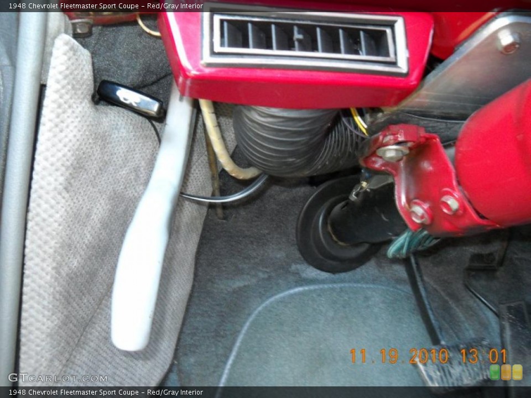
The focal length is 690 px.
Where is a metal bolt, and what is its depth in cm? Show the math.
Position in the image: (392, 152)
Edges: (376, 153), (409, 151)
Span in the image = sqrt((409 - 376)**2 + (153 - 151)**2) = 33 px
True span ~ 2.6 cm
Distance from the camera = focal length * true span / span in the image = 690 * 2.6 / 33 = 54.4 cm
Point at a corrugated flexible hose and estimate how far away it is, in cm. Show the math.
Position in the image: (295, 140)
Edges: (234, 129), (354, 150)
Span in the image = sqrt((354 - 234)**2 + (150 - 129)**2) = 122 px
True span ~ 9.9 cm
Distance from the camera = focal length * true span / span in the image = 690 * 9.9 / 122 = 56.0 cm
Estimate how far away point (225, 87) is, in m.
0.48
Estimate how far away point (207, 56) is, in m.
0.47
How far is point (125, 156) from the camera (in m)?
0.62
